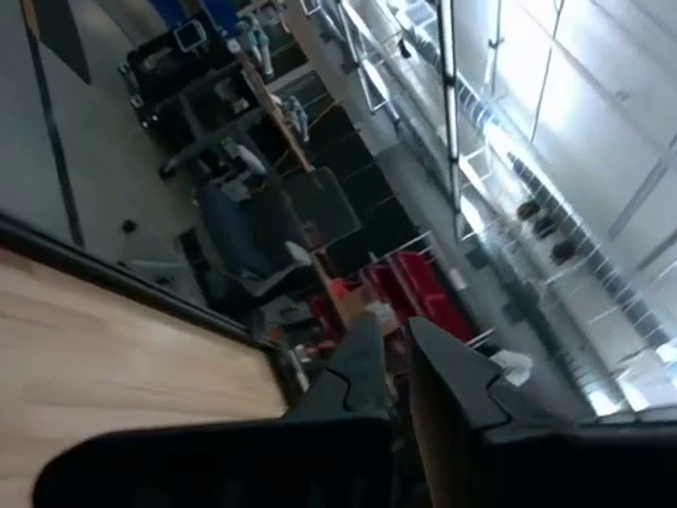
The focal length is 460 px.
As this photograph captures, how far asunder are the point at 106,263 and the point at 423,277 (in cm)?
440.9

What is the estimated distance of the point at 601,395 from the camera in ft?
14.242

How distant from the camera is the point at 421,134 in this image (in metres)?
4.998

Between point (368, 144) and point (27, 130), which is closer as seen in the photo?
point (27, 130)

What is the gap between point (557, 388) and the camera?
446.2 centimetres

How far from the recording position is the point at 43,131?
2392mm

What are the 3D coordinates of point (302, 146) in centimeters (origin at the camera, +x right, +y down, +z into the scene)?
(-36.0, -111.5, 478.4)

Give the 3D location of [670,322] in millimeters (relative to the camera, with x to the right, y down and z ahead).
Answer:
(2606, 537, 3354)

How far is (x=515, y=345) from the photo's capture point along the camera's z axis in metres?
4.569

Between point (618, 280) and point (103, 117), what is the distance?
13.581 ft

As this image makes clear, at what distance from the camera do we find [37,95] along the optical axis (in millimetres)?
2537

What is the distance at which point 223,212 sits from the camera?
8.319 feet

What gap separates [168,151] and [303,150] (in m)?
1.326

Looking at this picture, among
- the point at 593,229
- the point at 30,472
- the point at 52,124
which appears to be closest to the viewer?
the point at 30,472

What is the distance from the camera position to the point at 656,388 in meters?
3.766

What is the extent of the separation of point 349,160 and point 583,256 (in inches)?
102.13

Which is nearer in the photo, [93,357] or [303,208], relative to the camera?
[93,357]

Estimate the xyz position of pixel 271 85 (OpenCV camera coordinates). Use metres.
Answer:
(-0.651, -1.666, 4.588)

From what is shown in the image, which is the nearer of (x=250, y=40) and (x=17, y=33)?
(x=17, y=33)

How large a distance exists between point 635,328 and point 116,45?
17.615 ft

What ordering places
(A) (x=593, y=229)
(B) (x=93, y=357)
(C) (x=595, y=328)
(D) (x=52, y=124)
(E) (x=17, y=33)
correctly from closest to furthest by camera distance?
(B) (x=93, y=357), (D) (x=52, y=124), (E) (x=17, y=33), (A) (x=593, y=229), (C) (x=595, y=328)

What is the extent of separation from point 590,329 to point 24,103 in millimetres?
4724

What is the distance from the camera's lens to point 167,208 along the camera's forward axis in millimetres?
3447
